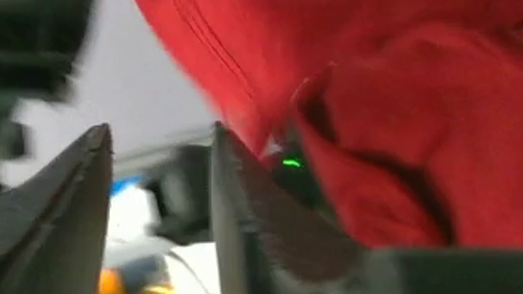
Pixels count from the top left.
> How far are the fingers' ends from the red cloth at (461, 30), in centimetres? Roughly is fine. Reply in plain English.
Close to 15 centimeters.
